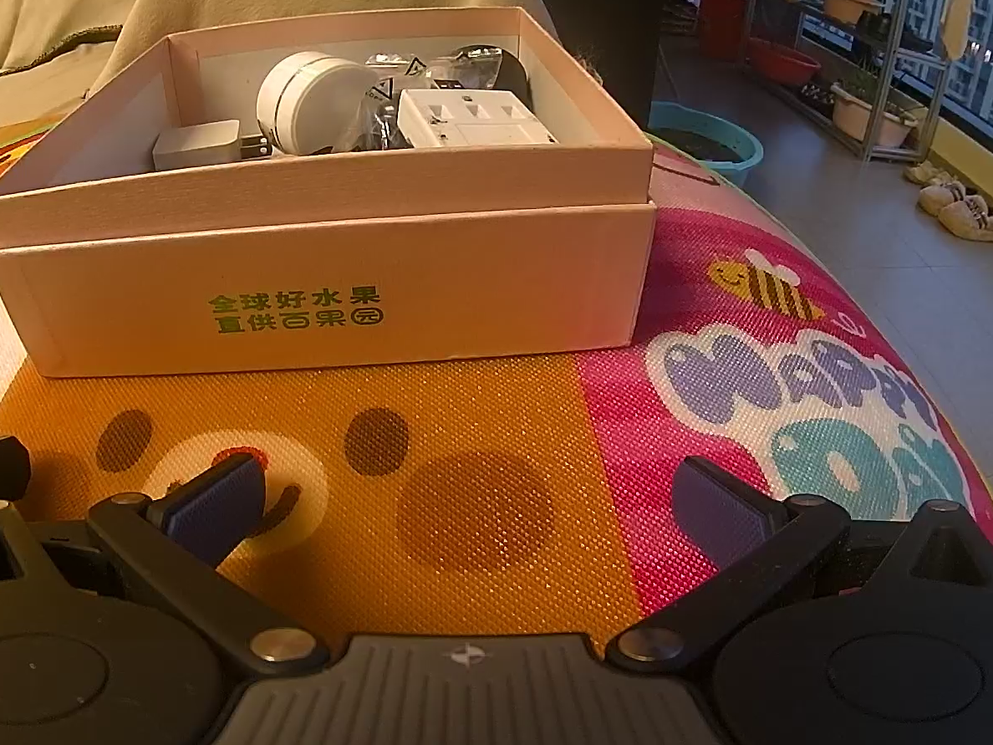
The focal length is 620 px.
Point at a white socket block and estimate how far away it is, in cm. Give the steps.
Location: (471, 118)
Endpoints: (397, 119), (537, 119)
Apparent size = 537 - 397 = 140 px
True size ≈ 5.3 cm
Depth = focal length * true size / apparent size = 620 * 5.3 / 140 = 23.5 cm
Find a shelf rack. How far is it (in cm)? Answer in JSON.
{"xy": [868, 27], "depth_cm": 157.8}
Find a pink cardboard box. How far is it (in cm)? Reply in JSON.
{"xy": [324, 285], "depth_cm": 16.4}
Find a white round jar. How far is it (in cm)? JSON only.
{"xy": [308, 102], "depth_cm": 25.1}
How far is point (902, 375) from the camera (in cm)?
21.1
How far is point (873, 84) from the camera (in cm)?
169.7
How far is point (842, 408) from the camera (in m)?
0.17
